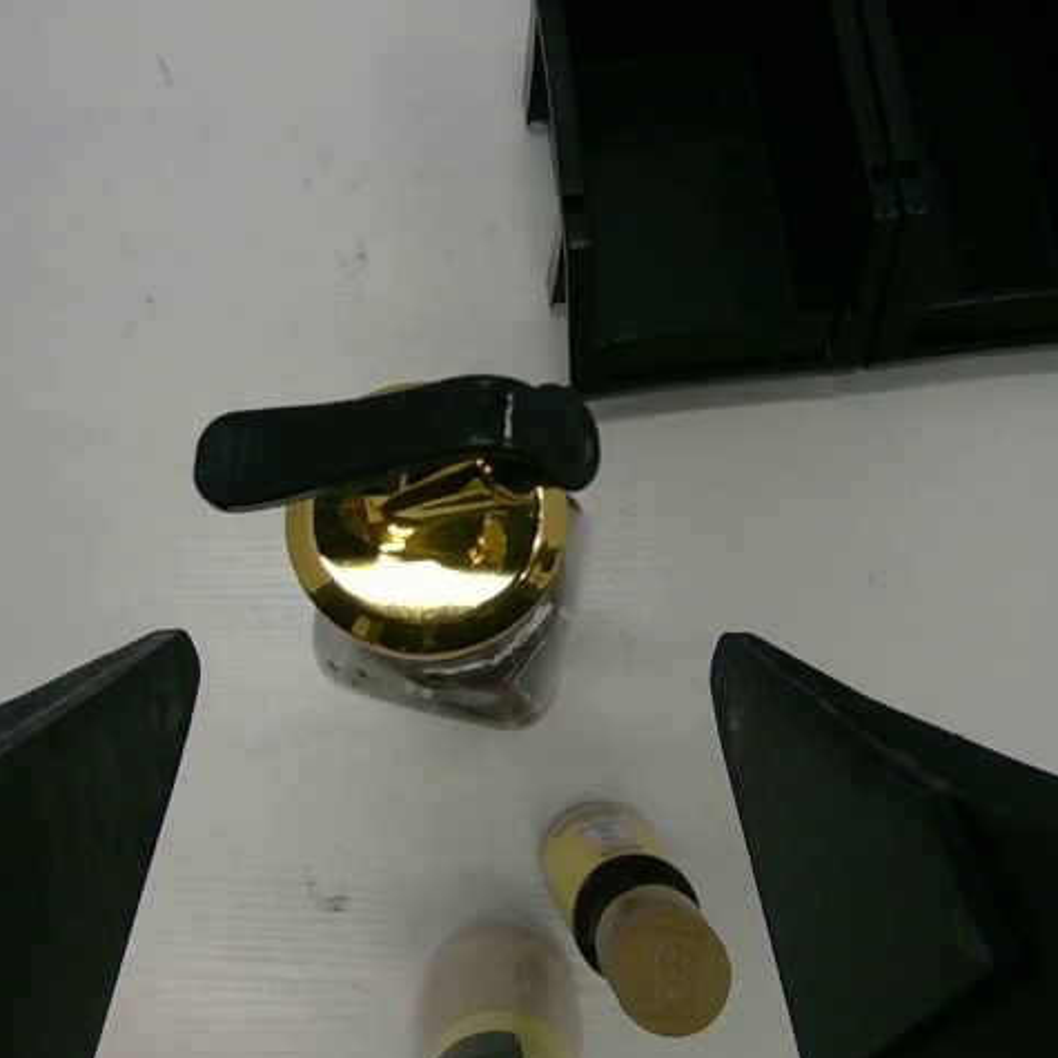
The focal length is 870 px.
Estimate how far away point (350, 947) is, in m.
0.340
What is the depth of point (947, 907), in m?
0.074
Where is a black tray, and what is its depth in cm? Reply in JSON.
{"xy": [725, 168], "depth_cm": 39.4}
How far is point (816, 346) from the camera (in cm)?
35.2
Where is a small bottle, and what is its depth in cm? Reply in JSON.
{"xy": [631, 912], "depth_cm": 21.0}
